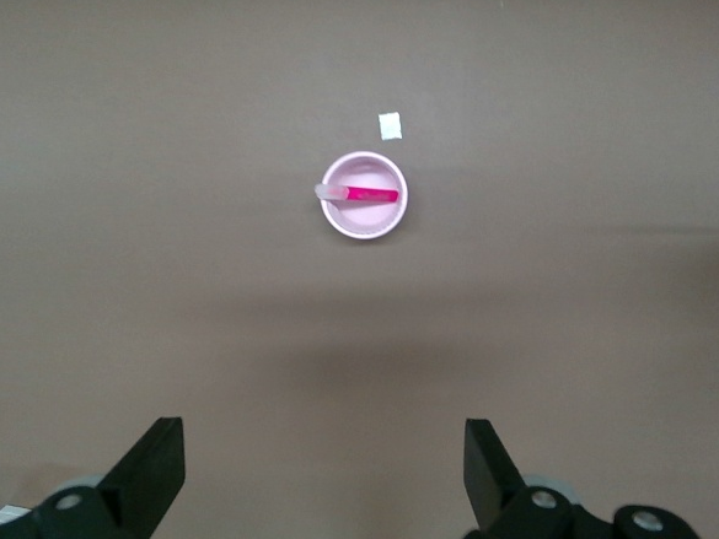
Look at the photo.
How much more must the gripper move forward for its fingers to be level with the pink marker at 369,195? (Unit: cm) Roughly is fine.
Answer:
38 centimeters
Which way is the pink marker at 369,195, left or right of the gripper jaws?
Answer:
Right
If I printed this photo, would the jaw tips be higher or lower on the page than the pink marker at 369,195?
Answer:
Lower
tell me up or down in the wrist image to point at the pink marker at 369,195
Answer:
Up
